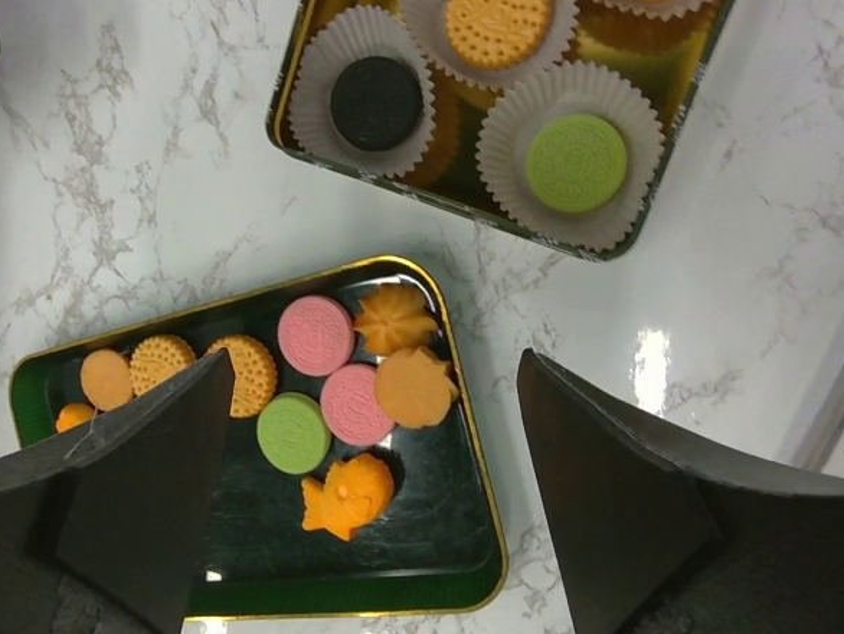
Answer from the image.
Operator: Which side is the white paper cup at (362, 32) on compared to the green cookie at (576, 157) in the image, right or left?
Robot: Left
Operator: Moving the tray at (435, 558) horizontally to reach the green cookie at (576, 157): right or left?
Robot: Right
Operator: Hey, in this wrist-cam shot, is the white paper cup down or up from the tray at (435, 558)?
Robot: Up
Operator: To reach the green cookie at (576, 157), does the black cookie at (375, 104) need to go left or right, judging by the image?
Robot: Right
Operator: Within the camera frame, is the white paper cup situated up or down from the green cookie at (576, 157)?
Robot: Up
